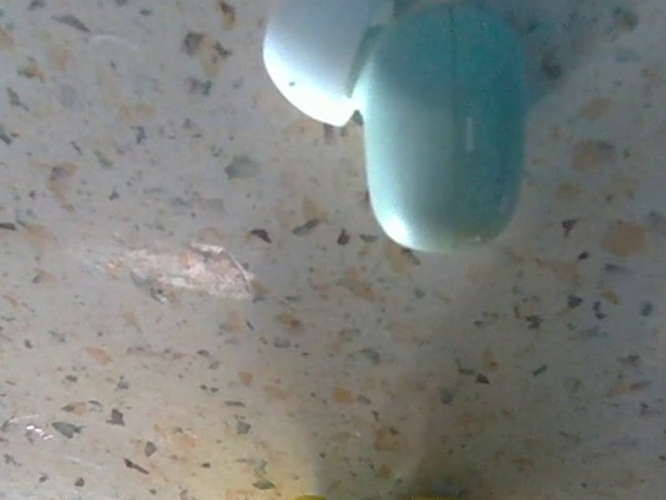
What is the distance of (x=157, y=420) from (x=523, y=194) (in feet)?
0.20

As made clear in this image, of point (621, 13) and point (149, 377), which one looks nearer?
point (621, 13)

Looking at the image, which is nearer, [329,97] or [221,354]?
[329,97]

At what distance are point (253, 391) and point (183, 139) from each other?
3.5 centimetres

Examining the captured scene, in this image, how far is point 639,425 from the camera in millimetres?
74

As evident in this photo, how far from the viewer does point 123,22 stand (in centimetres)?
6.5

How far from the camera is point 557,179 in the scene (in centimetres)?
6.3

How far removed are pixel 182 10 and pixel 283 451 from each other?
5.9 cm

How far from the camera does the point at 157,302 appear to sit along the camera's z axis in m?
0.08

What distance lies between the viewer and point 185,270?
7.7cm

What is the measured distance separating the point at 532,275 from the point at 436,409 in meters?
0.02

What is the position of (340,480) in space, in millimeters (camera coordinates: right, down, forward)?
(1, 34, 89)

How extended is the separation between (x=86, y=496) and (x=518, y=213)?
8.4cm

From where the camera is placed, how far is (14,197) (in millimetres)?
77

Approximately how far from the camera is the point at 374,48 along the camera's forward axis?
52mm

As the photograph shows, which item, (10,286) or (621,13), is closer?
(621,13)

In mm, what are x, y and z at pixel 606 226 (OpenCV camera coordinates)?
(29, -2, 64)

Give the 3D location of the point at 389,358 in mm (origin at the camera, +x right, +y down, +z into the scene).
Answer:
(7, 14, 77)

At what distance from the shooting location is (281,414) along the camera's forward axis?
85mm

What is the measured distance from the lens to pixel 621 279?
2.62 inches
